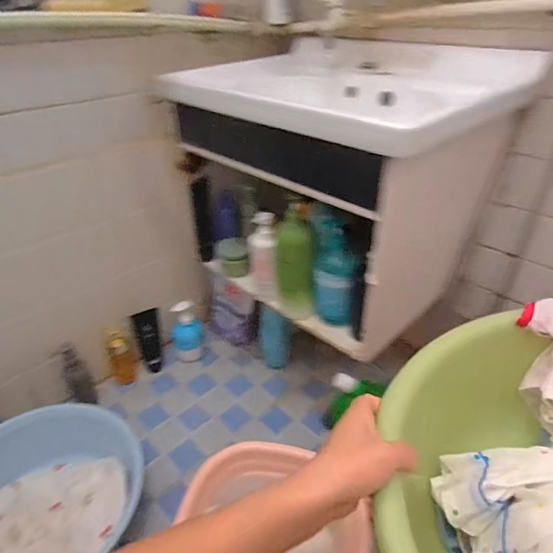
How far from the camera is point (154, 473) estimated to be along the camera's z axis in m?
0.922

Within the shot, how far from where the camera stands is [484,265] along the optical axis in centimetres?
92.4

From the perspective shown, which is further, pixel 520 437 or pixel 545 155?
pixel 545 155

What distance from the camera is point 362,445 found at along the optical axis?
0.311 metres

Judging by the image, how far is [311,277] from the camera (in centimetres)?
81.4

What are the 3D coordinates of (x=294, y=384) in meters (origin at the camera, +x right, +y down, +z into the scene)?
(0.051, 0.310, 1.157)

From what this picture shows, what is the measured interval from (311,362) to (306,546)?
0.612m

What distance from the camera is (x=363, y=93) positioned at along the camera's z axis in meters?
0.873

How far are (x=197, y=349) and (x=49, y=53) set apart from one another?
793 millimetres

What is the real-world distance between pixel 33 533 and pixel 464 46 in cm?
129.9

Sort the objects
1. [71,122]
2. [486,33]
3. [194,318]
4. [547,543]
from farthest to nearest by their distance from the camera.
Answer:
[194,318]
[71,122]
[486,33]
[547,543]

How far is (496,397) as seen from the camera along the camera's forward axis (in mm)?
471

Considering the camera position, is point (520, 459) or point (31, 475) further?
point (31, 475)

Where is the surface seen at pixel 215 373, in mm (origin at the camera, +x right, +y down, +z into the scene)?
(-179, 284, 1182)

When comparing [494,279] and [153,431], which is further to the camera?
[153,431]

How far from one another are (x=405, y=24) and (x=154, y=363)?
1051 mm

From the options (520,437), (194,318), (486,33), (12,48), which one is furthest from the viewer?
(194,318)

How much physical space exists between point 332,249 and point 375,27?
20.01 inches

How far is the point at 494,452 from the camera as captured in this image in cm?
37.8

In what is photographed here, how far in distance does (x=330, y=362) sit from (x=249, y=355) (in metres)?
0.246

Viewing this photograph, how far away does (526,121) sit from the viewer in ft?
2.577

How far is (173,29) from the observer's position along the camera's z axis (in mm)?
920

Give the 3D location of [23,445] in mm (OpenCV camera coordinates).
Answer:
(-552, 370, 874)
